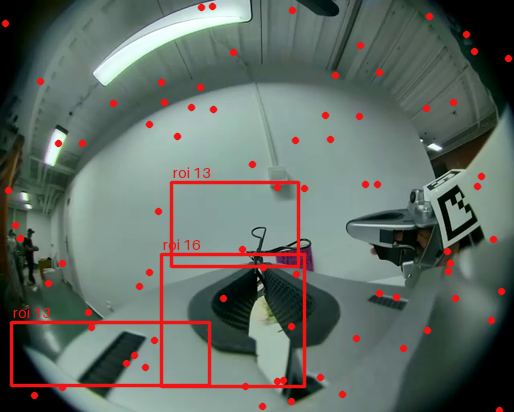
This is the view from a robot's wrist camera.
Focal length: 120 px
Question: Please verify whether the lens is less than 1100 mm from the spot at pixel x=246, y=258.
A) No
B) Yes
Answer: B)

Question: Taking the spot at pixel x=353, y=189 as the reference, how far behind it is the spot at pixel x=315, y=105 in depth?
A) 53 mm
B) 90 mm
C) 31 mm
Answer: B)

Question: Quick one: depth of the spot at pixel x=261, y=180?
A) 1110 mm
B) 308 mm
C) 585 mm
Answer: C)

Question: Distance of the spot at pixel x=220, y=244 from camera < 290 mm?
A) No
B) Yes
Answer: A)

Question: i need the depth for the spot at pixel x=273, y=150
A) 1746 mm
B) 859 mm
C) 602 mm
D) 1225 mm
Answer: C)

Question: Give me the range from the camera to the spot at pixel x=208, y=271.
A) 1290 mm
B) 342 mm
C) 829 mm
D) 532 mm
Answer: D)

